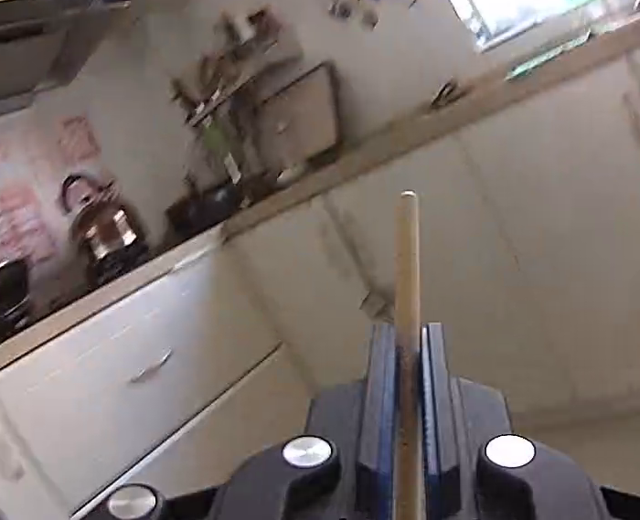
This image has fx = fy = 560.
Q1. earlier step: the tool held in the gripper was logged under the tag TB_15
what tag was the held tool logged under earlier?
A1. TB_15

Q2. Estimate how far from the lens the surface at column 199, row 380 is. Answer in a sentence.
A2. It's about 1.38m away.

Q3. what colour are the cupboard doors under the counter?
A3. they're a cream or off-white colour.

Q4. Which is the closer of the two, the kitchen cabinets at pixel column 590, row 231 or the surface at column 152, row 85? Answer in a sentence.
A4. The kitchen cabinets at pixel column 590, row 231 are in front.

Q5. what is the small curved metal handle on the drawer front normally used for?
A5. pulling the drawer open

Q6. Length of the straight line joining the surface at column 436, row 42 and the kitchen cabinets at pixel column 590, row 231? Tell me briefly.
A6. About 0.82m, straight-line.

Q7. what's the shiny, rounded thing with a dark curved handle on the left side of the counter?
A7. it looks like a kettle.

